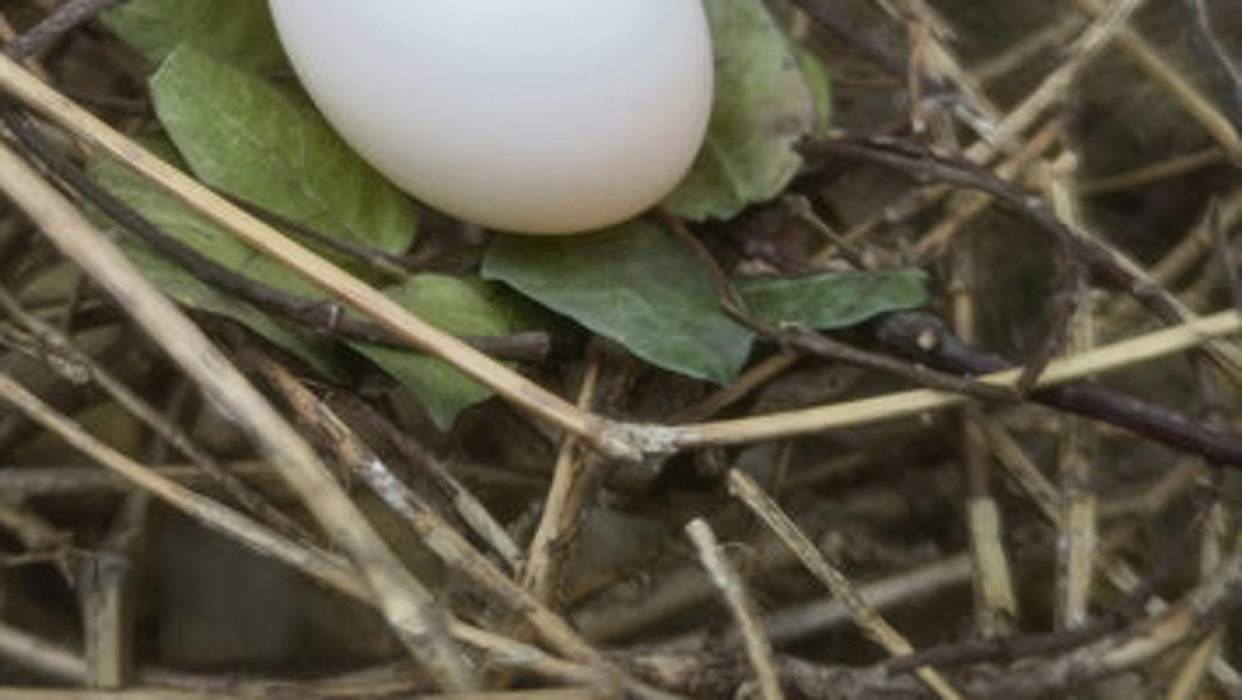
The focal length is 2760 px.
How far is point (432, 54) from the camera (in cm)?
20.3
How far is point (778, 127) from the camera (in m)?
0.222
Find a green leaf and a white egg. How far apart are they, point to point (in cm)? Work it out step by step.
Green leaf: pixel (631, 295), depth ≈ 21.0 cm
White egg: pixel (488, 15), depth ≈ 20.2 cm
Gap in the image plane ≈ 2.4 cm
Depth gap = 21.0 - 20.2 = 0.8 cm
Distance = √(gap in the image plane² + depth gap²) = √(2.4² + 0.8²) = 2.5 cm
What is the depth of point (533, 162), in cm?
20.4
